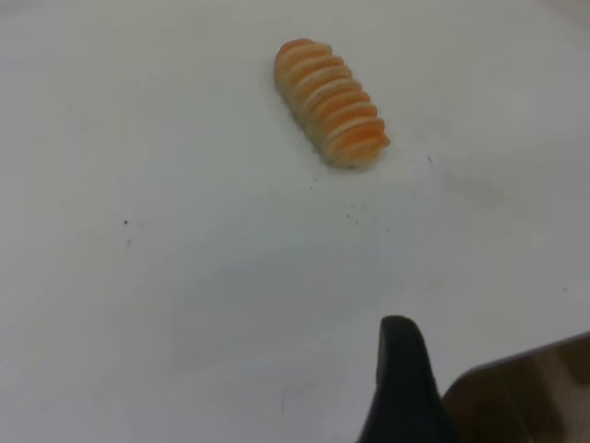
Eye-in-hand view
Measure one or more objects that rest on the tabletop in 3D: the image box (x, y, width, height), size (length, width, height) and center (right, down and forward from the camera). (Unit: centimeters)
- orange striped bread roll: [274, 39, 116, 128]; [14.1, 5.9, 4.1]; [2.9, -10.4, 51.2] cm

